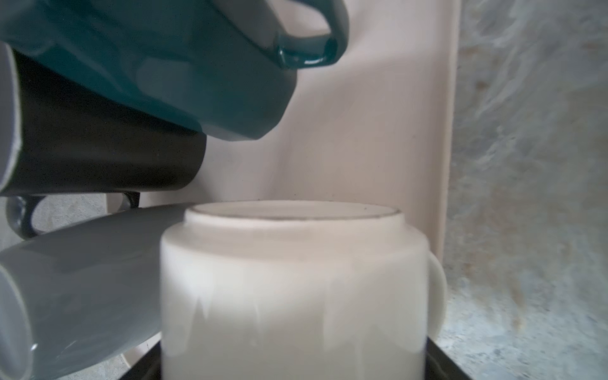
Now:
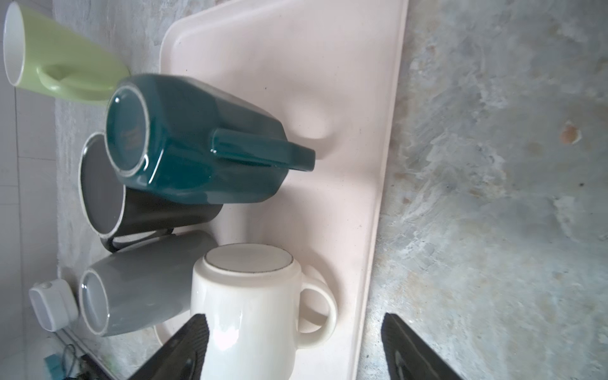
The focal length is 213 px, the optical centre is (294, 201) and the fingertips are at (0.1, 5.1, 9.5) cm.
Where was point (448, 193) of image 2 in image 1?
[547, 57]
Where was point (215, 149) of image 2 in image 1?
out of view
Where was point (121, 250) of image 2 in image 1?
[45, 233]
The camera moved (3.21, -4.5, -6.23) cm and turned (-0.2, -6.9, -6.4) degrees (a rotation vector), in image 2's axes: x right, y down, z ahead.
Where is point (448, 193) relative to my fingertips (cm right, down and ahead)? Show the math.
Match in image 1: (547, 57)
Lens distortion: small
Corrected for the turn = (547, 57) rotated by (0.2, 6.9, 6.4) degrees = (639, 66)
Disparity in x = 639 - 448 = 191 px
Pixels from centre = 639 - 294 = 345 px
Depth = (focal length · move right - pixels from centre · move ahead) / disparity = (213 · 3.21 - 345 · (-6.23)) / 191 = (683.73 - (-2149.35)) / 191 = 2833.08 / 191 = 14.8 cm
Right of the camera = (x - centre x) · depth / focal length = (448 - 294) · 14.8 / 213 = 10.7 cm
Down from the camera = (y - centre y) · depth / focal length = (193 - 201) · 14.8 / 213 = -0.6 cm
Offset = (right, down, depth) - fingertips = (10.7, -0.6, 14.8) - (0.1, 5.1, 9.5) = (10.6, -5.7, 5.3) cm
Would the fingertips close on that exact spot? no
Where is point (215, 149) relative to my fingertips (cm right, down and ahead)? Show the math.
Match in image 1: out of view, so can't triangulate
Depth by eye ≈ 12.4 cm
Right of the camera ≈ -4.6 cm
Down from the camera ≈ -2.8 cm
Offset = (right, down, depth) - fingertips = (-4.6, -2.8, 12.4) - (0.1, 5.1, 9.5) = (-4.7, -7.9, 2.9) cm
Would the fingertips close on that exact spot? no
